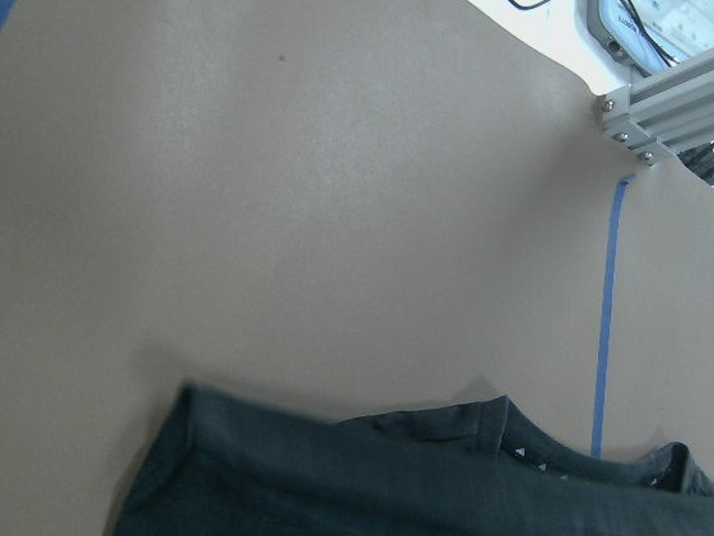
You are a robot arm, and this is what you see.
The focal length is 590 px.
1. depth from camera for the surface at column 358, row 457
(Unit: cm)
Roughly 28.4cm.
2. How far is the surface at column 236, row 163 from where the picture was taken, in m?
Roughly 0.287m.
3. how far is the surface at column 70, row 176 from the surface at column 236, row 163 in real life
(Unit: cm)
Roughly 7.5cm.
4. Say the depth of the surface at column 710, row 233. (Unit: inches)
Roughly 20.5in.
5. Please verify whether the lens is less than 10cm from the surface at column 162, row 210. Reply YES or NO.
NO.
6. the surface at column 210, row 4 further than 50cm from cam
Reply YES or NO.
NO.
